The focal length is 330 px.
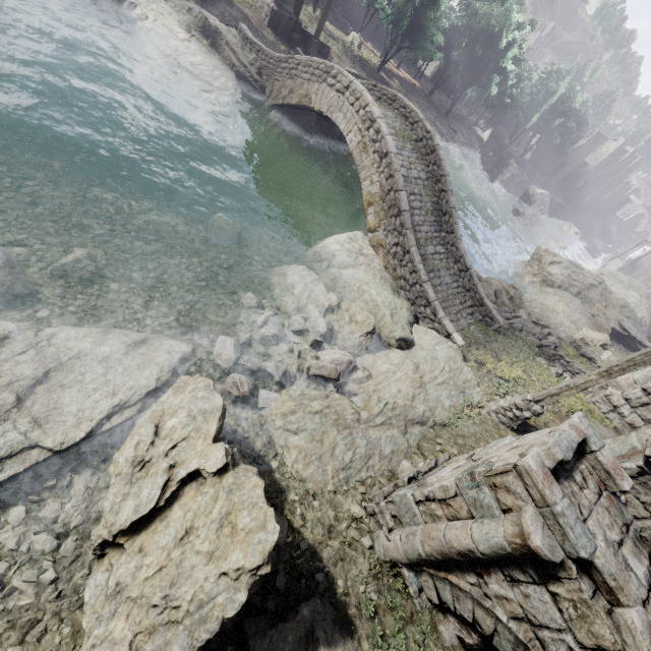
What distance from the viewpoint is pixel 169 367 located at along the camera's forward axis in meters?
6.88

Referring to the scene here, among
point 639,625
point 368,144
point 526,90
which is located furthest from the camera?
point 526,90

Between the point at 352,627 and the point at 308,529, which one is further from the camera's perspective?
the point at 308,529

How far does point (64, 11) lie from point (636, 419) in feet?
89.6

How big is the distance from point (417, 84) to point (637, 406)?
152 ft

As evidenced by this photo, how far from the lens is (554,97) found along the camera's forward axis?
4669cm

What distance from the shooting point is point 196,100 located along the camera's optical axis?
1512 centimetres

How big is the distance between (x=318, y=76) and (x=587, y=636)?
709 inches

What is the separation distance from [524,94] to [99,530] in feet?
205

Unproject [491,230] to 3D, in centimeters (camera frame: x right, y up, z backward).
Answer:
(1603, 917, -3138)

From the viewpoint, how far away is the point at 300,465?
6680 millimetres

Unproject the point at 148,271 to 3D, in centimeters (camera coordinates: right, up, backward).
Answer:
(-492, 151, -902)

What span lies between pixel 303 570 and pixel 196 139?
52.4 feet

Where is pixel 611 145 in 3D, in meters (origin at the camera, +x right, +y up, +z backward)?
(56.00, 35.11, -63.66)

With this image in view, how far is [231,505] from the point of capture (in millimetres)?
4047

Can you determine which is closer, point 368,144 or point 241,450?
point 241,450

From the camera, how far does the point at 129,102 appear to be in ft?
44.0

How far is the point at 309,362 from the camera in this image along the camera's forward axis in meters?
8.73

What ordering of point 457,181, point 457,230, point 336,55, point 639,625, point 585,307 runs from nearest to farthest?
1. point 639,625
2. point 457,230
3. point 585,307
4. point 336,55
5. point 457,181

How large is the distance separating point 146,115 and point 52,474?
14196mm

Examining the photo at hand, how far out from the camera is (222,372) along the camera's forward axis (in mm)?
7789

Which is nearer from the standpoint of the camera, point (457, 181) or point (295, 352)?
point (295, 352)

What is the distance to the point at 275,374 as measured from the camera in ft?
26.5
